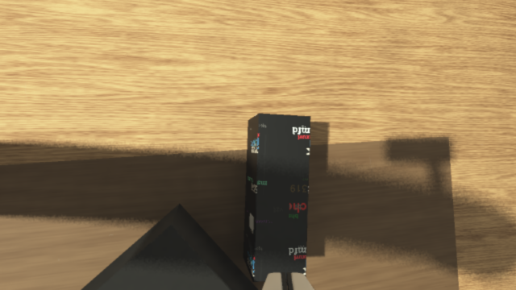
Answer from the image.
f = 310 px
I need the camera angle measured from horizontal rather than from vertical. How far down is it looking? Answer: Roughly 79°
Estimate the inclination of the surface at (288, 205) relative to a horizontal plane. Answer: Roughly 0°
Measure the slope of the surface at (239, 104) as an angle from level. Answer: Roughly 0°
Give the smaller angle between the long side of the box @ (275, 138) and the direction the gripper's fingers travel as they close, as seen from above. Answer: Roughly 88°
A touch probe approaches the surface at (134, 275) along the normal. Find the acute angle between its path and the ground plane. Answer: Roughly 90°
